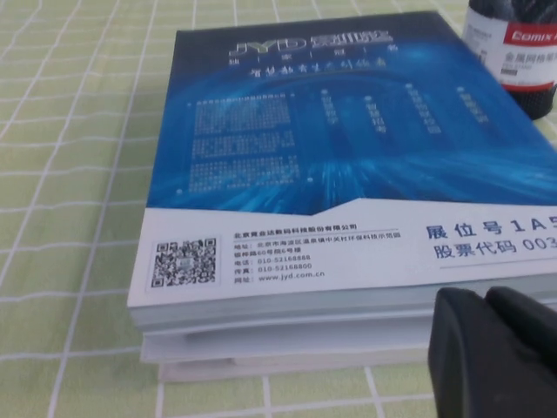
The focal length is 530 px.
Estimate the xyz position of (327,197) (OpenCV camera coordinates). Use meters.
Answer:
(0.026, -0.009, 0.254)

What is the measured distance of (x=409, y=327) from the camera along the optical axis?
25.0 cm

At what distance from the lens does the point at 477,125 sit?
0.30 m

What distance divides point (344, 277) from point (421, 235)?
43mm

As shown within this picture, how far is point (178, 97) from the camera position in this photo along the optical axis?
34.4 centimetres

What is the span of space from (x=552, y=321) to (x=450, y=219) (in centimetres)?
14.7

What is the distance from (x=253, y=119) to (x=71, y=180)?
0.494ft

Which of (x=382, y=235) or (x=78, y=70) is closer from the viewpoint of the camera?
(x=382, y=235)

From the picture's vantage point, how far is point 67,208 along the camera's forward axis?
13.96 inches

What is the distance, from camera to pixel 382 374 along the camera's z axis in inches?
9.78

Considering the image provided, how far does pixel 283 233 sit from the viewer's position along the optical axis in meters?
0.24

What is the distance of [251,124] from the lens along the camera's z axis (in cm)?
31.1

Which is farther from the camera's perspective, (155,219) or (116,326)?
(116,326)

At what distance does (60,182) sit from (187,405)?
0.21 meters

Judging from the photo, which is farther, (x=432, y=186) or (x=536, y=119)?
(x=536, y=119)

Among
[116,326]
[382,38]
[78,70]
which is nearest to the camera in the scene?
[116,326]

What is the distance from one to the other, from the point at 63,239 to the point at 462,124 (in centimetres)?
24.8

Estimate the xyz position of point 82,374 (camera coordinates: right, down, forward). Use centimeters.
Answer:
(-9.2, 7.6, 25.5)

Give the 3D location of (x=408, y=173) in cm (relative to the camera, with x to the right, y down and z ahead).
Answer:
(6.8, -2.1, 26.6)

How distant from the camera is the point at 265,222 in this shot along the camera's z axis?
0.796 feet

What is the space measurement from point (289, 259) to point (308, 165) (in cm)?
6.9

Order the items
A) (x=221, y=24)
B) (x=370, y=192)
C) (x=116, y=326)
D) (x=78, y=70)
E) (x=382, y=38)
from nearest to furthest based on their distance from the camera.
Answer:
1. (x=370, y=192)
2. (x=116, y=326)
3. (x=382, y=38)
4. (x=78, y=70)
5. (x=221, y=24)

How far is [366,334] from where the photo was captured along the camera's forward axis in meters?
0.25
